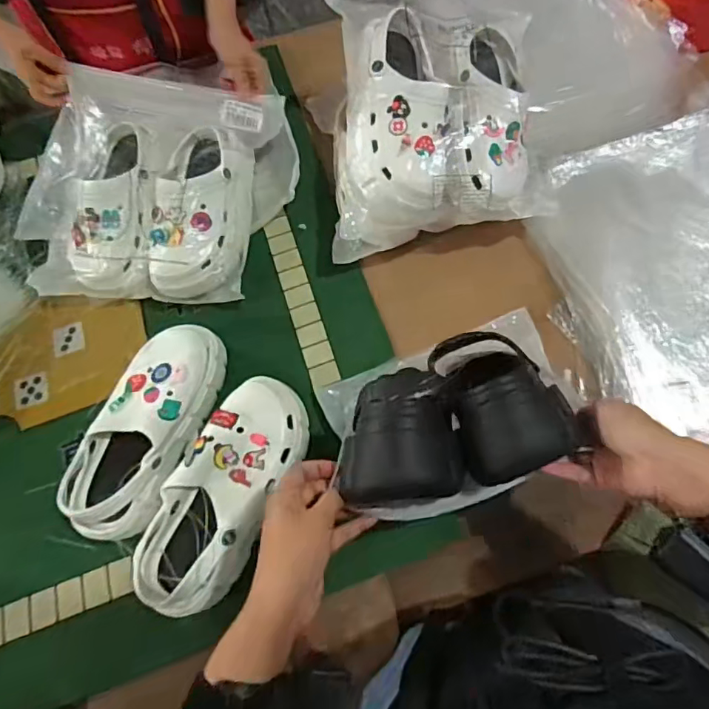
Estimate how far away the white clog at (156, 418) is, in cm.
63.1
